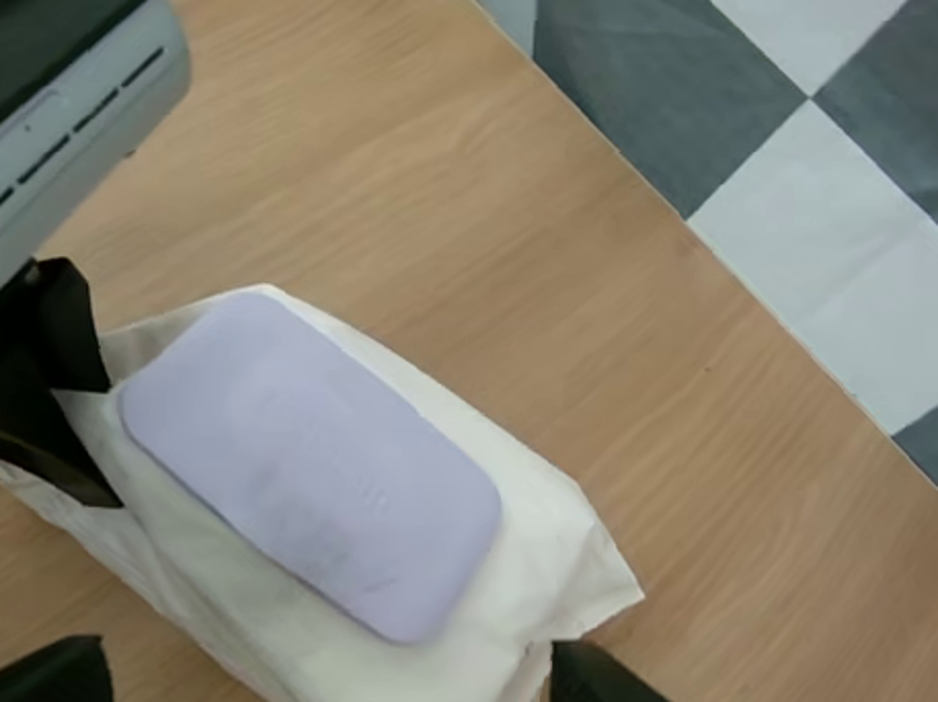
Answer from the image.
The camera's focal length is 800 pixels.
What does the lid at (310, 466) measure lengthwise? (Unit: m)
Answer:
0.114 metres
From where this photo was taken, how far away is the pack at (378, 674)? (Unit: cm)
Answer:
23.1 centimetres
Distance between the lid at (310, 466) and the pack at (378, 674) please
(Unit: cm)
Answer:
6.4 centimetres
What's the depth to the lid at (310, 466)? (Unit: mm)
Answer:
237 millimetres
